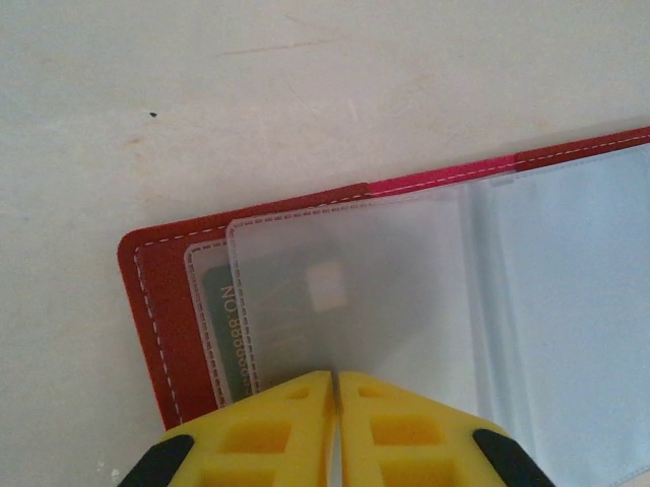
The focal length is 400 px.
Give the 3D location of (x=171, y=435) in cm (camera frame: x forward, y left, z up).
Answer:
(6.3, 2.5, -3.1)

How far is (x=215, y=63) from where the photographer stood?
0.09m

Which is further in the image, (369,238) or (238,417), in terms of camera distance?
(369,238)

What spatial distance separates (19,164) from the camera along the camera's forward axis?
0.266ft

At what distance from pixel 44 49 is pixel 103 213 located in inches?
1.38

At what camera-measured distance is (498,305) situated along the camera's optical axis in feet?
0.36

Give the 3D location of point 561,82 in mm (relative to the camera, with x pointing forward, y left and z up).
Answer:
(114, -68, 46)

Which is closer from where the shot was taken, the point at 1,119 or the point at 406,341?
the point at 1,119

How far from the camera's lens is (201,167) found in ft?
0.30

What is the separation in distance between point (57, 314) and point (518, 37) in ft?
0.44

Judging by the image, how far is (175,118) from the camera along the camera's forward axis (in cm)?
8.8

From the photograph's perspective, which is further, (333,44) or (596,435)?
(596,435)

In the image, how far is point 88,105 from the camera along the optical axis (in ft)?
0.28

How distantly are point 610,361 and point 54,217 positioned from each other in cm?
15.8

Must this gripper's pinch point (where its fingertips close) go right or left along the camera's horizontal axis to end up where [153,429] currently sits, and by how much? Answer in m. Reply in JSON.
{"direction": "left", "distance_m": 0.041}

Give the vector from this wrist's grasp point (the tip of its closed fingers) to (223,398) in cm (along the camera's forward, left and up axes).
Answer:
(0.1, 2.6, -0.2)

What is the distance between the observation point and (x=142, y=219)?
88 millimetres

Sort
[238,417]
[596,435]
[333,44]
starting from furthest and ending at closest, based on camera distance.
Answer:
[596,435] > [333,44] > [238,417]

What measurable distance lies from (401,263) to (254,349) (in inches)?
1.65

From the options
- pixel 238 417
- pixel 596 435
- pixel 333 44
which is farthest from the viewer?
pixel 596 435

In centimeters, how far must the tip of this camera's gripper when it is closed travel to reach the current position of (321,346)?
1.1

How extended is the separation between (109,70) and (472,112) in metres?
0.09

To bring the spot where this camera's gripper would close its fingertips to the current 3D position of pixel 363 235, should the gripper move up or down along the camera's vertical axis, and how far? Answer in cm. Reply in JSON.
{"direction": "up", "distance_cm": 3.7}

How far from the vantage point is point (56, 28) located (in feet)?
0.27

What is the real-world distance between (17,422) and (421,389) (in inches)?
3.68

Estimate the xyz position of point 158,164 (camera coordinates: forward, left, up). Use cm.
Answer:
(8.8, 3.7, 1.7)

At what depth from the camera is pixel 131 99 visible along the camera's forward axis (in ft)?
0.28
